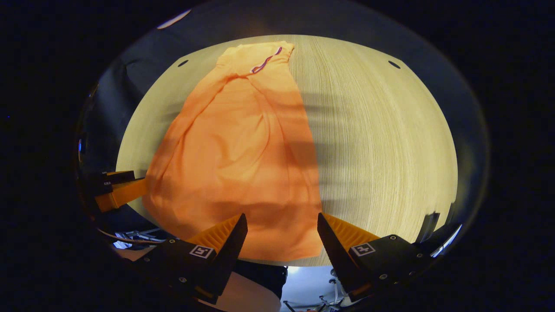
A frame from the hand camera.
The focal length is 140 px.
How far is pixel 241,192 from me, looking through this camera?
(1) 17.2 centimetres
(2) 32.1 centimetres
1
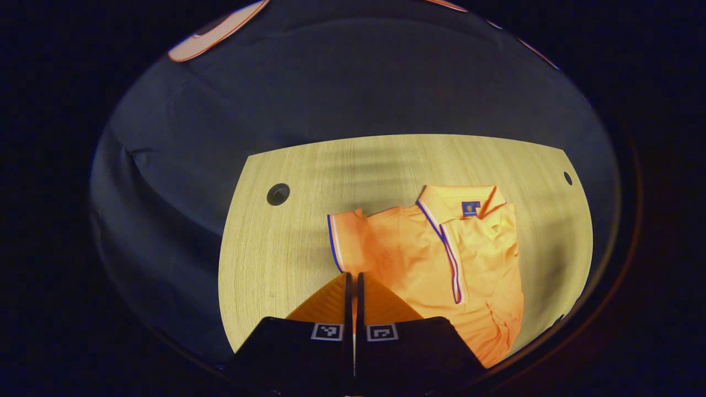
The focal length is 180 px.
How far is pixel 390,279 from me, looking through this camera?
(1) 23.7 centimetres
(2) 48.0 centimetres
1
